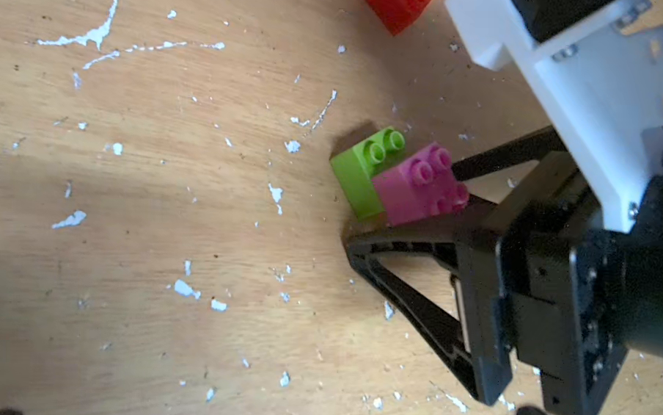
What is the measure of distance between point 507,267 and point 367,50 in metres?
0.157

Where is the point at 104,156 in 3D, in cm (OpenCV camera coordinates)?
(-8.7, -1.8, 17.8)

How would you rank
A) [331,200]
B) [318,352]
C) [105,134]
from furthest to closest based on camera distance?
1. [331,200]
2. [318,352]
3. [105,134]

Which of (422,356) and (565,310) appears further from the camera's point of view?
(422,356)

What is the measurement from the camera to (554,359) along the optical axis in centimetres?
17.2

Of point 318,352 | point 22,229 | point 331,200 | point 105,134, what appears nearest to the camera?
point 22,229

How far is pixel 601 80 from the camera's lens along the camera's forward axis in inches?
6.22

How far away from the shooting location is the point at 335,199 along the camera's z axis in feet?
0.805

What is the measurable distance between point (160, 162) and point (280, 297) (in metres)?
0.073

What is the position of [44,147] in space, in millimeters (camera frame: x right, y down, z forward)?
(-104, -20, 164)

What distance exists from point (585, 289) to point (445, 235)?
4.8 centimetres

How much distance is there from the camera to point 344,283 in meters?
0.238

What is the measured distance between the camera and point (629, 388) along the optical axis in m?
0.364

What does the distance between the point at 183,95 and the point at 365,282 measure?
118 millimetres

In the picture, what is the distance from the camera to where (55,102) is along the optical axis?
170 millimetres

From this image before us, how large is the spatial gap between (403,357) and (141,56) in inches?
6.94

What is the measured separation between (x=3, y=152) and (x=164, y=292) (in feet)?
0.245

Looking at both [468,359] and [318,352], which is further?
[318,352]

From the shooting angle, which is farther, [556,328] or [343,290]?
[343,290]

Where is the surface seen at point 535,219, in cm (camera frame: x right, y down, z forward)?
(6.6, 0.2, 17.9)

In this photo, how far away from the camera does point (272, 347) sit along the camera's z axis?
0.681 feet

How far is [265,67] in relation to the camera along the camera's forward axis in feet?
0.775

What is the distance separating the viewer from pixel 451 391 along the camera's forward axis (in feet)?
0.870
